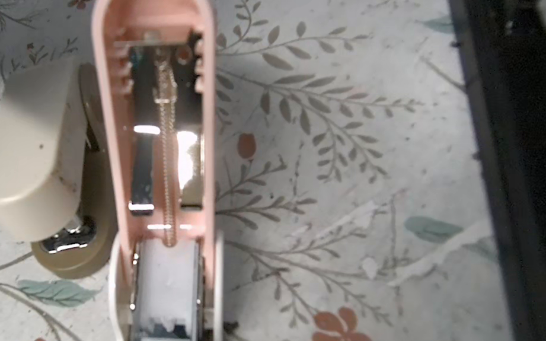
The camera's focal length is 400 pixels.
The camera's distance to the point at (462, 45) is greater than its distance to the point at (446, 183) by 2.3 cm.
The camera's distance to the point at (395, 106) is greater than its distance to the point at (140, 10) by 7.3 cm.
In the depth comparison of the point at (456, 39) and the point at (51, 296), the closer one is the point at (51, 296).
